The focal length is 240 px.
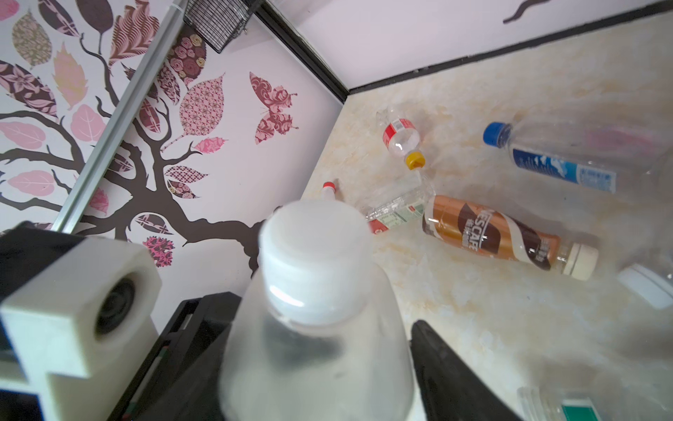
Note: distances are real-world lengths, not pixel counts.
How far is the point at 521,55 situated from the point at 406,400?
0.504m

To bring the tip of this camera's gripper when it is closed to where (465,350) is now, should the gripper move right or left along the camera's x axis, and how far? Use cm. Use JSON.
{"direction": "right", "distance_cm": 16.8}

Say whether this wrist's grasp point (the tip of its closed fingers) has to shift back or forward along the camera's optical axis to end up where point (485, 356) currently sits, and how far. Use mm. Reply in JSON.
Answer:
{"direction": "forward", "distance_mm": 178}

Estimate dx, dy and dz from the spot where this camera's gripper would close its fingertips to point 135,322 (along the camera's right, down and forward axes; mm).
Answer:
(-75, -7, -4)

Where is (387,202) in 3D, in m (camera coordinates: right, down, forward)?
(0.099, 0.001, 0.391)

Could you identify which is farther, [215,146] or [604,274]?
[215,146]

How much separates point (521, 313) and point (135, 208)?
2.359 ft

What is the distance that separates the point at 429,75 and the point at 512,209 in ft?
1.111

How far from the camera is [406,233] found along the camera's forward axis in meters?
0.410

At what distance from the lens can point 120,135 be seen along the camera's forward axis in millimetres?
478

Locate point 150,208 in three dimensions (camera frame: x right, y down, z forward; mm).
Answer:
(-418, 15, 554)

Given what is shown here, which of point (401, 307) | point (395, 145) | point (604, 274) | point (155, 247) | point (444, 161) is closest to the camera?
point (604, 274)

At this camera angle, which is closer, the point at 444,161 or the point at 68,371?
the point at 68,371

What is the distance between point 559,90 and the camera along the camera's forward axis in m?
0.321

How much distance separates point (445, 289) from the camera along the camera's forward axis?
0.330 m

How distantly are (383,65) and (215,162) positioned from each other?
49.8 centimetres

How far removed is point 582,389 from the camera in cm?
21.6

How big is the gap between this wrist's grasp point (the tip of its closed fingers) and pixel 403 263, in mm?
326

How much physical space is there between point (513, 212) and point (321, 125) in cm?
60.2

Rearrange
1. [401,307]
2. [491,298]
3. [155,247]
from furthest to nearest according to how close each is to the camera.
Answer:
[155,247] → [401,307] → [491,298]

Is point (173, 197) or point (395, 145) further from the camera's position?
point (173, 197)

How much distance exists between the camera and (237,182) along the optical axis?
2.167 ft

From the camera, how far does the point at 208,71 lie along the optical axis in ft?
1.889

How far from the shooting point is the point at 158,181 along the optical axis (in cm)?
55.4

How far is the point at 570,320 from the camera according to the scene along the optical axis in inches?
9.32

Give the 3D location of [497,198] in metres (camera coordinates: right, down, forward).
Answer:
(0.236, -0.005, 0.327)

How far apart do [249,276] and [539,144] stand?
0.722 metres
